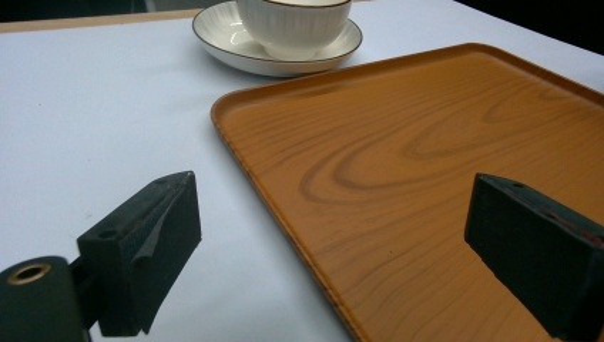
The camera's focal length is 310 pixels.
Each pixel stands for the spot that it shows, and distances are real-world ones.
how far is it point <325, 220> to point <375, 16>

Around 417 mm.

What's the distance to the bowl from the camera position?

Around 272 mm.

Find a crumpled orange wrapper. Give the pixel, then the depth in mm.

No crumpled orange wrapper visible.

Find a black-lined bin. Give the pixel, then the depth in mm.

Not in view.

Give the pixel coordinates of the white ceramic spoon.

Not found.

